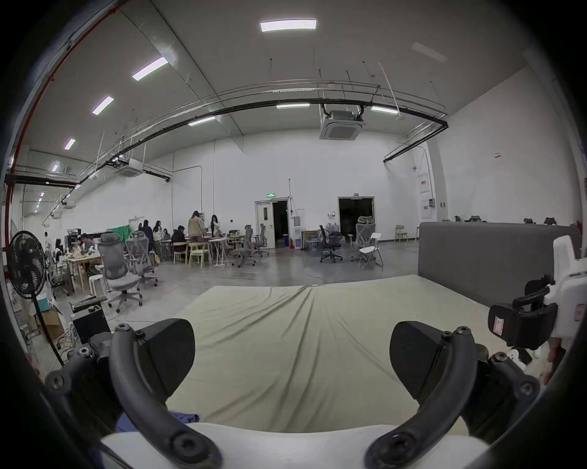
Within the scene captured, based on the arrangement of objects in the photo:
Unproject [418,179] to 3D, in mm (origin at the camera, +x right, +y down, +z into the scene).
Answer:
(5801, -2629, 6494)

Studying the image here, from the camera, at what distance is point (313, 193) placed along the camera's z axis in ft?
22.954

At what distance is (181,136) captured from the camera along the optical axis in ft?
18.682

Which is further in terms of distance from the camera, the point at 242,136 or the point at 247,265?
the point at 242,136

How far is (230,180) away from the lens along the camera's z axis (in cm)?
701.5

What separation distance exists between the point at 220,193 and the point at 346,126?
5.741 m

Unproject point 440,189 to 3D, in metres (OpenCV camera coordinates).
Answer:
(6.163, -1.928, 5.475)

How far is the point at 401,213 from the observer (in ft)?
22.553

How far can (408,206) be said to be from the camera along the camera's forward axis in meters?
6.829

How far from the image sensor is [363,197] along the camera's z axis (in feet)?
22.728

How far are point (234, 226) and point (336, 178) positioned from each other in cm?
478.8

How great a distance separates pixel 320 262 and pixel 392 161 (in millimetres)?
6017

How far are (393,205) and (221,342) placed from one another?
8.028 metres

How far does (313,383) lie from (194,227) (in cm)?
559.1

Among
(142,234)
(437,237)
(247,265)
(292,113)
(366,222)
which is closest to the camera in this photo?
(437,237)

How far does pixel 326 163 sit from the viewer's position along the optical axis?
22.588ft

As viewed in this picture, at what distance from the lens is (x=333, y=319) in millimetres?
884

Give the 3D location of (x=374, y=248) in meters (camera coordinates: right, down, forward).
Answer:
(1.771, 0.283, 3.531)

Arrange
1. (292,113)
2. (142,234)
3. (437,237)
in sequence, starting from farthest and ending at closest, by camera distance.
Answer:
1. (292,113)
2. (142,234)
3. (437,237)

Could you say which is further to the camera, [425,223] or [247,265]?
[247,265]

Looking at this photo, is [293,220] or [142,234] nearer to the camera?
[142,234]

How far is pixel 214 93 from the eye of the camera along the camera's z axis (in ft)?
11.122

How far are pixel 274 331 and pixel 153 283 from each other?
3631 mm
